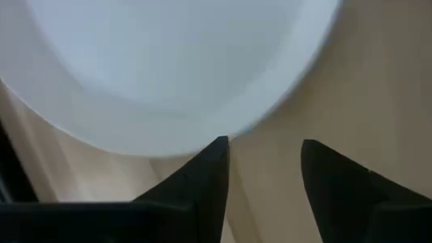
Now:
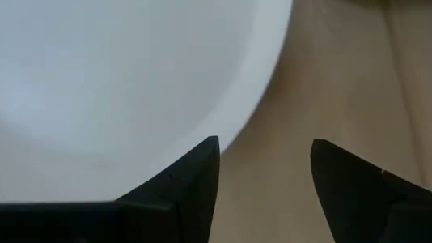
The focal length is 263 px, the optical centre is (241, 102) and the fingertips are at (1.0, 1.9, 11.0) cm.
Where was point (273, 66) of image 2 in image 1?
[321, 39]
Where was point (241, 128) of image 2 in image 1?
[281, 97]
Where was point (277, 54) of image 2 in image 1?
[326, 27]
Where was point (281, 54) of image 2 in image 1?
[331, 24]
